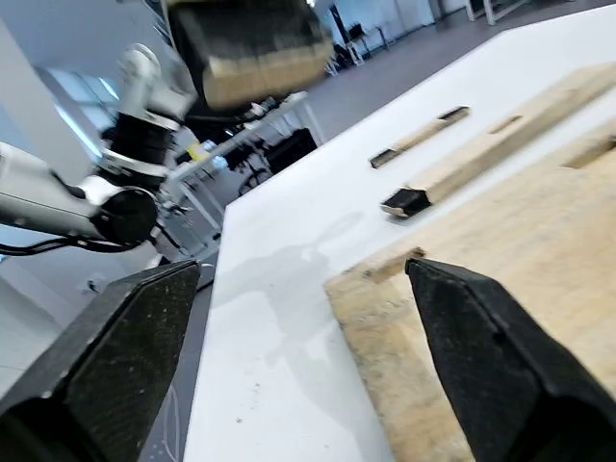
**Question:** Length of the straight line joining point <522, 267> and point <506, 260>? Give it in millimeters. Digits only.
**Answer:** 9

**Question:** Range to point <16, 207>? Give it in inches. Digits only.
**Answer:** 10.5

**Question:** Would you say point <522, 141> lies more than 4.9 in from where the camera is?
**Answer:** Yep.

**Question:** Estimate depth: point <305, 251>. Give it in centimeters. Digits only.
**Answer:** 34.8

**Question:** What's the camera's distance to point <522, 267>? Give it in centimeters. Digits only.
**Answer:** 15.5

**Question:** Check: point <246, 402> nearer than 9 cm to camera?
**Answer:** Nope.

